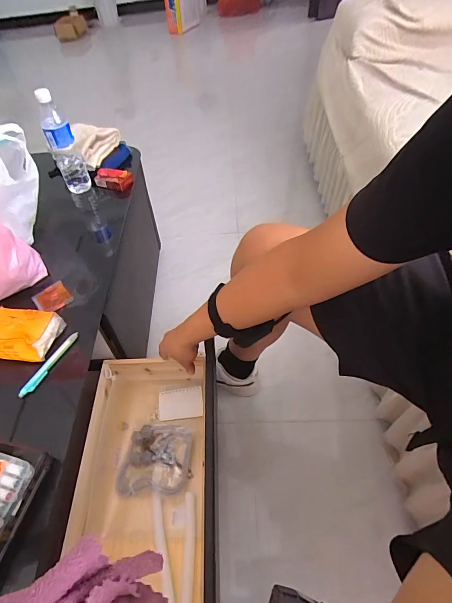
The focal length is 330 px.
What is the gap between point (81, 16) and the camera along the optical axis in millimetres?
2189

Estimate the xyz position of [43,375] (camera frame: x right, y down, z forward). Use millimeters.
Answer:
(-309, 127, 532)

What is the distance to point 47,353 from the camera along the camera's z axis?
0.56 metres

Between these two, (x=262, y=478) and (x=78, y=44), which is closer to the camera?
(x=262, y=478)

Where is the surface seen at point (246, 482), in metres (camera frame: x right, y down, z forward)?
(0.050, 0.457, 0.783)

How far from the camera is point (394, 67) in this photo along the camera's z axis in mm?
1062

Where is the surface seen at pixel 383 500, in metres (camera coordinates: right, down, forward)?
(0.357, 0.458, 0.722)

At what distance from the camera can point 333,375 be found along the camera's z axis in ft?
3.02

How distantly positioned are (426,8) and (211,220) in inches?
33.09

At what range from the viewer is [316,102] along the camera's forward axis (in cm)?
134.3

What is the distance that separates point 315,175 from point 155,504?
130.6cm

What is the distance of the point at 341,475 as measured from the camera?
77.4cm

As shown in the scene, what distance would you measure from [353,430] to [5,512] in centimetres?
76.9

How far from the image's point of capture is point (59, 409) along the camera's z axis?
2.399ft

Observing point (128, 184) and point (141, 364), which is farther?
point (128, 184)

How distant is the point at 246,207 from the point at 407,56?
639 millimetres

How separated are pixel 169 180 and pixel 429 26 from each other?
3.200ft

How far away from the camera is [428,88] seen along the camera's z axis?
1002 millimetres

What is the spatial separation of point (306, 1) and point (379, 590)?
2.93m

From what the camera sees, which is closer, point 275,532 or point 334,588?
point 334,588

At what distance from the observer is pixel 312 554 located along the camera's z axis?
26.83 inches

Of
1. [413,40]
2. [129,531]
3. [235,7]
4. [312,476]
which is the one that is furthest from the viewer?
[235,7]

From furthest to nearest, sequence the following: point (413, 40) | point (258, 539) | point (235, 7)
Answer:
point (235, 7) → point (413, 40) → point (258, 539)
